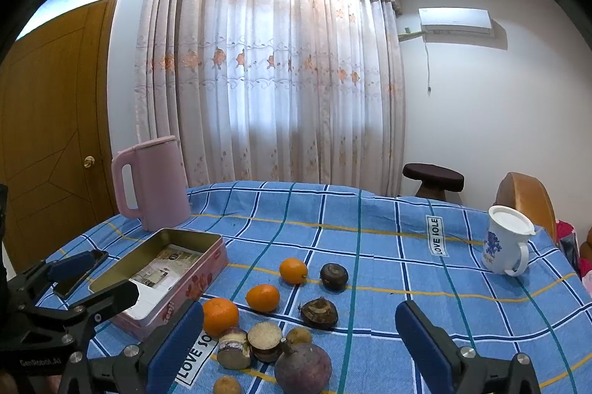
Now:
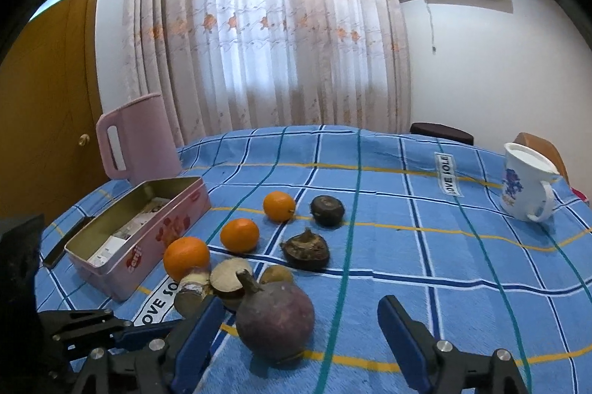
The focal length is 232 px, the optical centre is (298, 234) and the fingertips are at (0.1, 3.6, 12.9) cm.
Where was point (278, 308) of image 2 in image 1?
[310, 365]
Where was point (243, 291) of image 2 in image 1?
[277, 350]
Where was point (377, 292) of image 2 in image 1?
[374, 347]
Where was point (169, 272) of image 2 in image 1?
[207, 329]
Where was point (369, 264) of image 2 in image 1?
[368, 324]
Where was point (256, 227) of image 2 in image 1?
[278, 292]
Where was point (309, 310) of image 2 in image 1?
[329, 364]
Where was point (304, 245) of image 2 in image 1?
[319, 311]
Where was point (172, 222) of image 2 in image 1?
[198, 279]
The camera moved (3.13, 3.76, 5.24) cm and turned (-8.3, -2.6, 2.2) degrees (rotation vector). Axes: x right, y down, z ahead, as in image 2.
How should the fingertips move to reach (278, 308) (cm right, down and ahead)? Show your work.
In image 1: (310, 365)
Lens distortion: significant, but it mostly cancels in the depth
With the camera's turn undone = (310, 365) rotated by (8.3, 2.6, -2.2) degrees = (324, 323)
Shift in x = 324 - 278 = 46 px
Pixels from centre = 324 - 298 = 26 px
Depth = (focal length * move right - pixels from centre * move ahead) / shift = (232 * 3.13 - 26 * 5.24) / 46 = (726.16 - 136.24) / 46 = 589.92 / 46 = 12.8 cm
Right of the camera ~ -1.2 cm
Down from the camera ~ 4.2 cm
From the fingertips = (right, down, depth) - fingertips = (-1.2, 4.2, 12.8) - (0.1, 3.6, 12.9) = (-1.3, 0.6, -0.1) cm
Between the fingers? yes
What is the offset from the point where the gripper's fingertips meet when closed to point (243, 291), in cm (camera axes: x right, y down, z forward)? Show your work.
In image 1: (277, 350)
Lens distortion: small
With the camera's turn undone = (277, 350) rotated by (8.3, 2.6, -2.2) degrees = (292, 311)
Shift in x = 292 - 243 = 49 px
Pixels from centre = 292 - 298 = -6 px
Depth = (focal length * move right - pixels from centre * move ahead) / shift = (232 * 3.13 - (-6) * 5.24) / 49 = (726.16 - (-31.44)) / 49 = 757.6 / 49 = 15.5 cm
Right of the camera ~ -3.9 cm
Down from the camera ~ 3.9 cm
From the fingertips = (right, down, depth) - fingertips = (-3.9, 3.9, 15.5) - (0.1, 3.6, 12.9) = (-4.0, 0.3, 2.6) cm
Between the fingers? no
